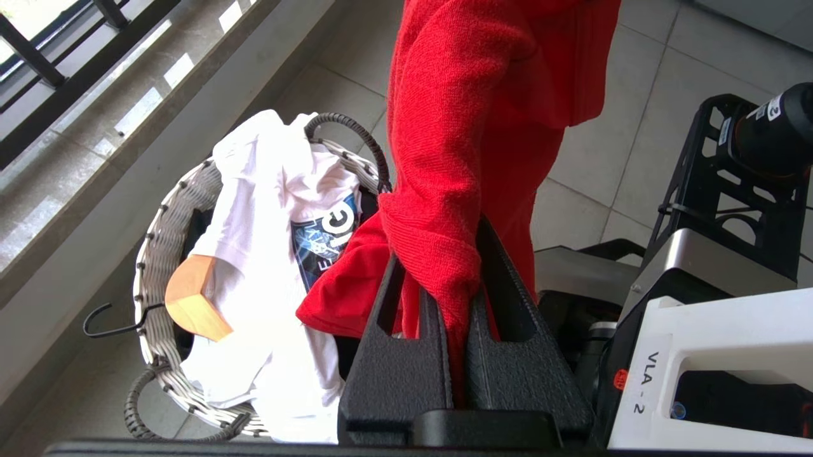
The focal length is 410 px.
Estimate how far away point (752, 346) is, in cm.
30.4
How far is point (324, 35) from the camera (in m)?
1.051
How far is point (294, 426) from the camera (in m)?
0.467
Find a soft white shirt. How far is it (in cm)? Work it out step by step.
Location: (267, 209)
Edges: (259, 414), (284, 125)
Size in pixels = √((284 - 259)² + (414 - 125)²) = 290 px
Actual size ≈ 37.1 cm
Distance from the camera = focal length · actual size / size in pixels = 410 · 37.1 / 290 = 52.5 cm
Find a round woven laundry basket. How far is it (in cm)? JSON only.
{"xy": [159, 254], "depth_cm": 54.1}
